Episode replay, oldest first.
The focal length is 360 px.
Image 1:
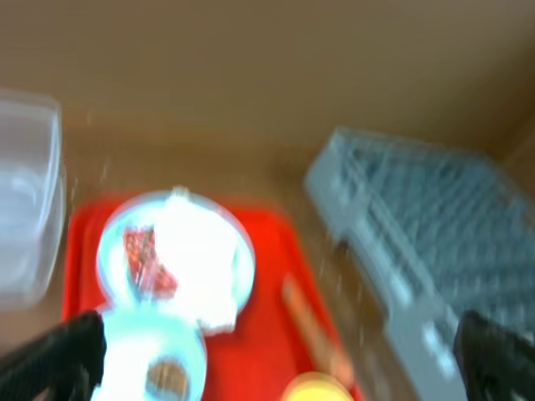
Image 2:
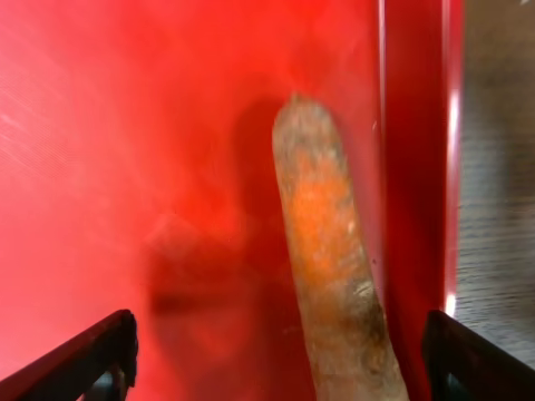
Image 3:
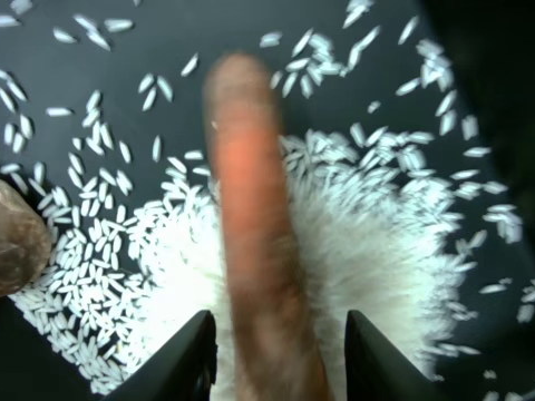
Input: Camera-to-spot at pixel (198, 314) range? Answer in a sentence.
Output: The spot at pixel (198, 314) has a depth from the camera of 8.9 cm.
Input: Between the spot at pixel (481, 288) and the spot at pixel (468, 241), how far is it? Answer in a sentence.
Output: The distance of the spot at pixel (468, 241) from the spot at pixel (481, 288) is about 2.0 cm.
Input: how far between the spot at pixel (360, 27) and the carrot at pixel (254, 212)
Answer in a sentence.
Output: The distance separating the spot at pixel (360, 27) and the carrot at pixel (254, 212) is roughly 6.2 cm.
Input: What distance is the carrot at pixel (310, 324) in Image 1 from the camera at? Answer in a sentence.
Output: The depth of the carrot at pixel (310, 324) in Image 1 is 43.6 cm.
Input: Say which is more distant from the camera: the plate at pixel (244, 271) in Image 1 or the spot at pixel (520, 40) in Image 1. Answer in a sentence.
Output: Of the pair the plate at pixel (244, 271) in Image 1 and the spot at pixel (520, 40) in Image 1, the one farther out is the spot at pixel (520, 40) in Image 1.
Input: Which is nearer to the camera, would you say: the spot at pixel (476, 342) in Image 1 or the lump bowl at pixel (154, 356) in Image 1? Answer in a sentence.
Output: Between the lump bowl at pixel (154, 356) in Image 1 and the spot at pixel (476, 342) in Image 1, the nearer to the camera turns out to be the spot at pixel (476, 342) in Image 1.
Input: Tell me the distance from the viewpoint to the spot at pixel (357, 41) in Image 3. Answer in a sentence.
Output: Judging by eye, the spot at pixel (357, 41) in Image 3 is 10.5 cm from the camera.
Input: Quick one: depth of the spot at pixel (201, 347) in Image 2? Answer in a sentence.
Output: The camera depth at the spot at pixel (201, 347) in Image 2 is 11.3 cm.
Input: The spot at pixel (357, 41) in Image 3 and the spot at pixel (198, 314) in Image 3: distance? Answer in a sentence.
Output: The distance of the spot at pixel (357, 41) in Image 3 from the spot at pixel (198, 314) in Image 3 is about 8.8 cm.
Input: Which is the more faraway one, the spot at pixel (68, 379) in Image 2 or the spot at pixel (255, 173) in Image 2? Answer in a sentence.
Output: Looking at the spot at pixel (68, 379) in Image 2 and the spot at pixel (255, 173) in Image 2, the one further back is the spot at pixel (255, 173) in Image 2.
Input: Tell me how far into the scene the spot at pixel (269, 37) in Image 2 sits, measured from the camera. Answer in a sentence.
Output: Looking through the camera, the spot at pixel (269, 37) in Image 2 is about 9.8 cm away.
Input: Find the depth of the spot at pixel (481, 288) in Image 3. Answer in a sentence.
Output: The picture puts the spot at pixel (481, 288) in Image 3 at a depth of 12.5 cm.
